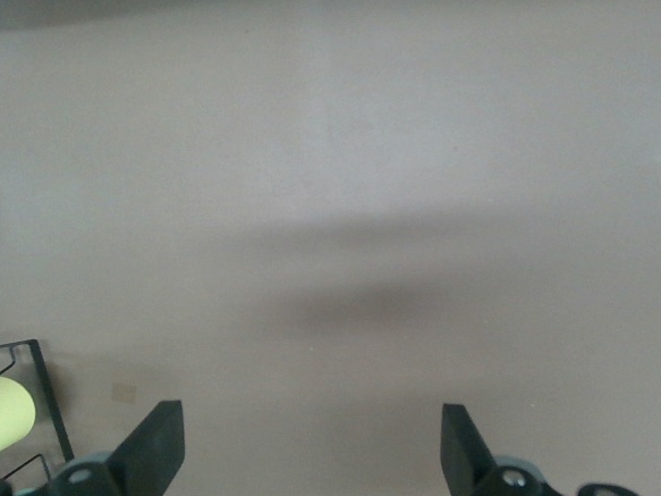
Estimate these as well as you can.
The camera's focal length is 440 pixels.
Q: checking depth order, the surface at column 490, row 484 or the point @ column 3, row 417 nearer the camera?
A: the surface at column 490, row 484
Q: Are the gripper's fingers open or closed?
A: The gripper's fingers are open, with a wide gap between them.
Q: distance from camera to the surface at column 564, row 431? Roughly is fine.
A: approx. 20 in
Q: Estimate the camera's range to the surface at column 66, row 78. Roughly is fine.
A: approx. 19 in
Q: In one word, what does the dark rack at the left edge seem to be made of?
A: Metal
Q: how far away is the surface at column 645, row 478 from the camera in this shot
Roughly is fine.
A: approx. 20 in
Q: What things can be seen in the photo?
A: Black gripper fingers, a dark wire rack, a pale yellow-green rounded object, a plain greyish surface
